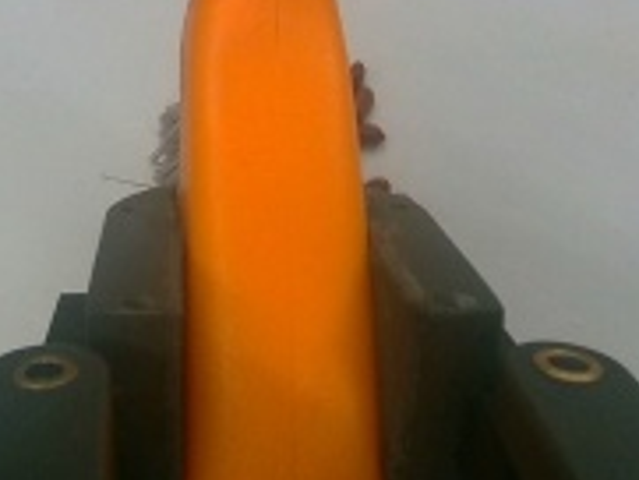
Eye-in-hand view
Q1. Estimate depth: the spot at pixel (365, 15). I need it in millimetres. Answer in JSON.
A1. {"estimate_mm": 263}

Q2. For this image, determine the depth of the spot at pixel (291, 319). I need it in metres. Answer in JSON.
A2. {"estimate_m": 0.085}

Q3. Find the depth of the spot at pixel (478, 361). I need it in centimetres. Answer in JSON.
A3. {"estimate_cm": 8.0}

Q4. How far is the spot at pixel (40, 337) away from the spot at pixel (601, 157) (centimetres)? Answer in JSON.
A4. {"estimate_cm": 16.8}

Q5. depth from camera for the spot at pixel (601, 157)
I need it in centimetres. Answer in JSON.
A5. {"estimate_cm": 23.3}

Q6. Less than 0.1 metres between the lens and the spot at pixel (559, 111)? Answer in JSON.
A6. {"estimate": false}

